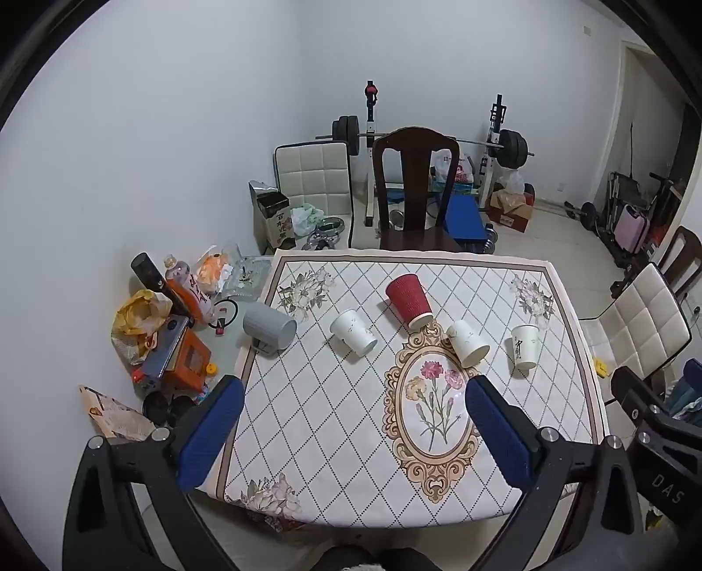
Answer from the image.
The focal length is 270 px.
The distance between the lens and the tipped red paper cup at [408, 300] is 2 feet.
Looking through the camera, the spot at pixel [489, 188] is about 7 feet away.
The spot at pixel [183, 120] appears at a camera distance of 2 feet.
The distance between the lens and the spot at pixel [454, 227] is 6 feet.
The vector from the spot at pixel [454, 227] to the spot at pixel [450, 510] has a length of 5 feet.
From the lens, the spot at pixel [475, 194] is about 7 feet away.
